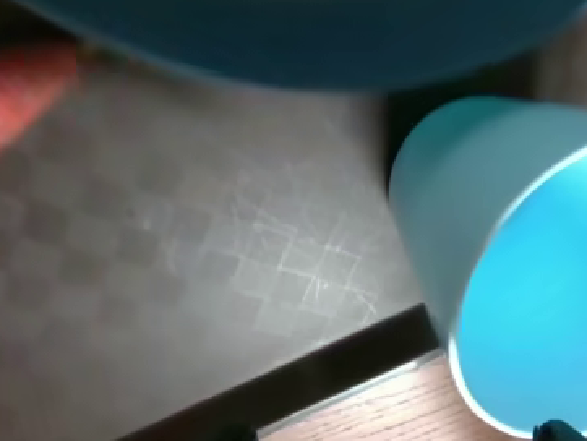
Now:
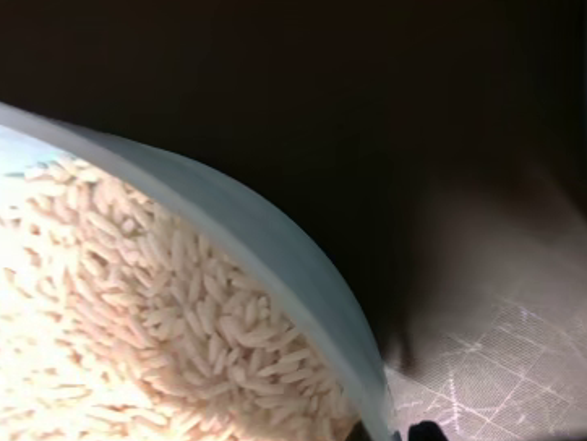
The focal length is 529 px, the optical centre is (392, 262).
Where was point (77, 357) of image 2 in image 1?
out of view
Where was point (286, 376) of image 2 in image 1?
out of view
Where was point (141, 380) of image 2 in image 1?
out of view
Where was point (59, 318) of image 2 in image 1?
out of view
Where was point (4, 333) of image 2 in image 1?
out of view
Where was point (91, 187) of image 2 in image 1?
out of view
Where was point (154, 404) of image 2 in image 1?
out of view
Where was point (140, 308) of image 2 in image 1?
out of view
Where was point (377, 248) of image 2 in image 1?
out of view
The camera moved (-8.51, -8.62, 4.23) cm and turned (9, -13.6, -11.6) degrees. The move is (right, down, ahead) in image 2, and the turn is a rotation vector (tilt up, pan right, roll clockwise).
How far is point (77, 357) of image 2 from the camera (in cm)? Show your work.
In image 1: out of view, so can't triangulate
Estimated depth ≈ 10.4 cm
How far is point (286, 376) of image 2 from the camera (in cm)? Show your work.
In image 1: out of view, so can't triangulate
Estimated depth ≈ 10.1 cm
